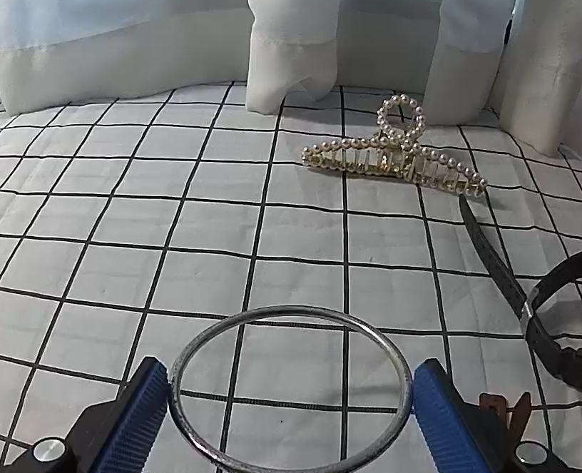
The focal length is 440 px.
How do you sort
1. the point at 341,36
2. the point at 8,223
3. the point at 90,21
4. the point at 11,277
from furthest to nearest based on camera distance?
the point at 341,36, the point at 90,21, the point at 8,223, the point at 11,277

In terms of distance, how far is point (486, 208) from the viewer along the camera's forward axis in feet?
0.837

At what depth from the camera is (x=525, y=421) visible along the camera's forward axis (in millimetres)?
134

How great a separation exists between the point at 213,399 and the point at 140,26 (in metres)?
0.283

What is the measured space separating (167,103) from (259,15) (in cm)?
11.6

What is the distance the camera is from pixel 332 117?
31.7 cm

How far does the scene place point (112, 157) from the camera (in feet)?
0.912

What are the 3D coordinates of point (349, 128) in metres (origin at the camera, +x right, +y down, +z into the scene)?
(0.042, -0.079, 0.309)

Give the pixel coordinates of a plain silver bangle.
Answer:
[292, 394]

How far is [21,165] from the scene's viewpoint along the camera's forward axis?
0.274 m

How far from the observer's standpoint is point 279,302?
0.664 feet

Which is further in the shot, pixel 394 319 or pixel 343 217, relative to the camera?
pixel 343 217

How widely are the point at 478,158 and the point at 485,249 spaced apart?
9.8 centimetres

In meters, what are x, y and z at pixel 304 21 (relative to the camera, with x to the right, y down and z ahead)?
(0.009, -0.137, 0.256)

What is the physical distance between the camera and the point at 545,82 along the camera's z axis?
0.271 meters

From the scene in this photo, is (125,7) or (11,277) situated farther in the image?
(125,7)

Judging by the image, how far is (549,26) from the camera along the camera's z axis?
9.63 inches

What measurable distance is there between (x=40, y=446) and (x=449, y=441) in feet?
0.285
